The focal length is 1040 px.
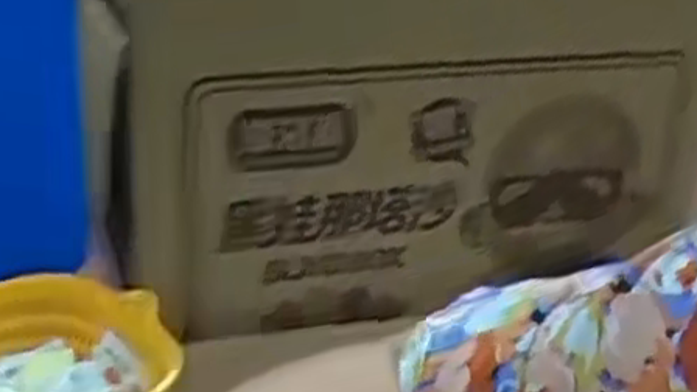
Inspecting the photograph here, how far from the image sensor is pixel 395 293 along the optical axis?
0.922 metres

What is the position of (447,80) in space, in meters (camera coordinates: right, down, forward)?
(0.078, -0.093, 0.851)

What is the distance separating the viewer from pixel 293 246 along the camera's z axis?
0.850 m

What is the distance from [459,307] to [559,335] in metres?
0.054

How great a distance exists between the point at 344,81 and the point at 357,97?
0.054 ft

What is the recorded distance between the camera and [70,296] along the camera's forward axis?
602mm

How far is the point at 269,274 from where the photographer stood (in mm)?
852

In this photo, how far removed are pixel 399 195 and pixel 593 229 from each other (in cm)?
21.6

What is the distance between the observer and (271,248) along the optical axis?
0.847m

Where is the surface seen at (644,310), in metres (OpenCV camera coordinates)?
(0.076, 0.030, 0.274)

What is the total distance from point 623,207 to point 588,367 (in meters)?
0.741

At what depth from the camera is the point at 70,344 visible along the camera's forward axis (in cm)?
59.7

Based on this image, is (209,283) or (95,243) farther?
(209,283)

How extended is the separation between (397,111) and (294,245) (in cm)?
13.6

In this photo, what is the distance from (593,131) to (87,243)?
45.8 centimetres

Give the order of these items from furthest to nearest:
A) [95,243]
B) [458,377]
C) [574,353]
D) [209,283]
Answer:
[209,283] > [95,243] > [458,377] > [574,353]

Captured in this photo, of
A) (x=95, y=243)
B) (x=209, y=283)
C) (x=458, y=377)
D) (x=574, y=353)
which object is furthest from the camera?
(x=209, y=283)

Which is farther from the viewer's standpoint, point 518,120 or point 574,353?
point 518,120

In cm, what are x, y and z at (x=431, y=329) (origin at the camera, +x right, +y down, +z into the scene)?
(2.6, 4.1, 32.6)

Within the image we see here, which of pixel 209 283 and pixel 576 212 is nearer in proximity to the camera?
pixel 209 283

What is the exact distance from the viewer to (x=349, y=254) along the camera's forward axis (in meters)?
0.877

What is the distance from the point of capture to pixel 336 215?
85.8cm

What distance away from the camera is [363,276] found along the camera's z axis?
0.894m
